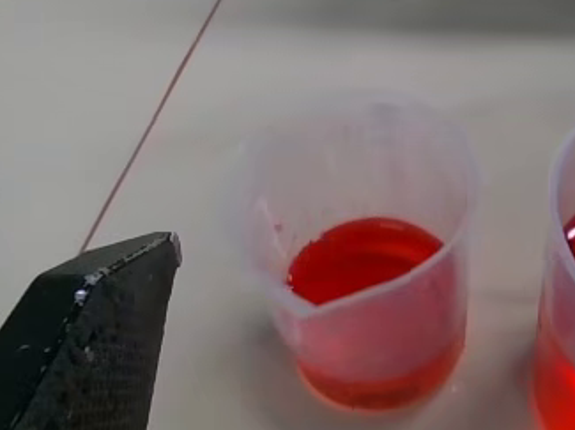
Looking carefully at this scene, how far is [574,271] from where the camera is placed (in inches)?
6.17

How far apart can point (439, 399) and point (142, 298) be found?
0.18 m

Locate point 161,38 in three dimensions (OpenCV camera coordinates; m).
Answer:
(-0.069, -0.098, 0.395)

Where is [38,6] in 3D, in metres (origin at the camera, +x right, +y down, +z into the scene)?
(-0.150, -0.126, 0.437)

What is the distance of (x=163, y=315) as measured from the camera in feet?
0.32

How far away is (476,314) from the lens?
0.848ft

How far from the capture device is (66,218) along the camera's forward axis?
328 mm

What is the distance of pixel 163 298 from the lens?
98mm

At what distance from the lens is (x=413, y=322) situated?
0.21 meters

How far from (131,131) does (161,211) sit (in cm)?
5.6

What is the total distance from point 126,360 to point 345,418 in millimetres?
176

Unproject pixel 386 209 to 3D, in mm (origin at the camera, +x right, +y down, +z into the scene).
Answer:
(35, -2, 249)

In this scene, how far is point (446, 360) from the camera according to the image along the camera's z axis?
0.775 feet

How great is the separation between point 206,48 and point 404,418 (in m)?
0.23

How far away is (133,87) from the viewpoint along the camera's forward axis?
37.4 cm

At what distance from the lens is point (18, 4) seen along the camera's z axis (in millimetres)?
442
